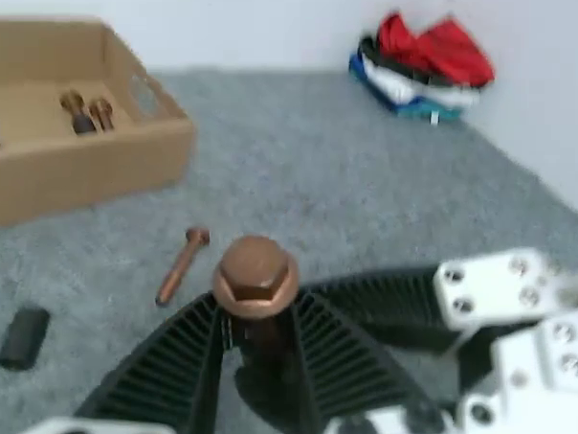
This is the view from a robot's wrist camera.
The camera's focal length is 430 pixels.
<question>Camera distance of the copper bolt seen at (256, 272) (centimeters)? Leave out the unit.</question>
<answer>10.9</answer>
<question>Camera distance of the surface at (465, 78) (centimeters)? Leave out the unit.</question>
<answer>66.1</answer>
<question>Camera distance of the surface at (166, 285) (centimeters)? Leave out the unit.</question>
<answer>30.8</answer>
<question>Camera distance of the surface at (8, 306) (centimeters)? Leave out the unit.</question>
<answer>27.0</answer>
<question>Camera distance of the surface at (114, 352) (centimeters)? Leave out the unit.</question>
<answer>27.1</answer>
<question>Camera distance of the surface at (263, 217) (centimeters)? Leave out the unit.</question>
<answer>40.2</answer>
